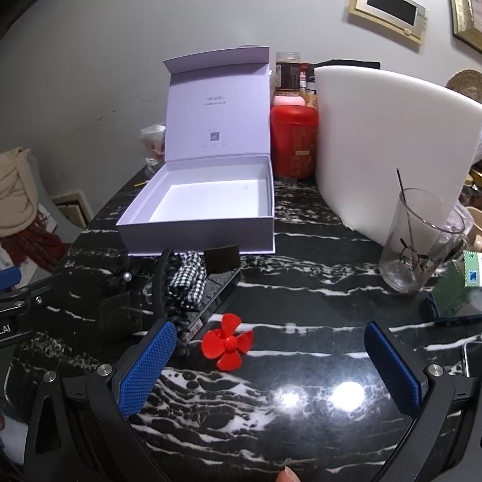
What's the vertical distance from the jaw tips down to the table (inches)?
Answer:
The drop is 3.9 in.
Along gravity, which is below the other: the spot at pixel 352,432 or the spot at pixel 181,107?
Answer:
It's the spot at pixel 352,432.
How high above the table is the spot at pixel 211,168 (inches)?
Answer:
It's 1.5 in up.
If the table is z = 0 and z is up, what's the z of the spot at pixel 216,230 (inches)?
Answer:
It's 1.6 in up.
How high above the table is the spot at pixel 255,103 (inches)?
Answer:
It's 6.4 in up.
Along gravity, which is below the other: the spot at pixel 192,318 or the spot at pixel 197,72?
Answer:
The spot at pixel 192,318 is lower.
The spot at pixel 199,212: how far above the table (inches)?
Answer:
It's 0.0 in up.
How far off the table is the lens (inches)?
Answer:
The camera is at 8.4 in.
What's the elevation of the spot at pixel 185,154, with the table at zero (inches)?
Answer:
Its height is 2.8 in.
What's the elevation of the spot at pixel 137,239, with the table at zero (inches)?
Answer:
It's 1.2 in up.
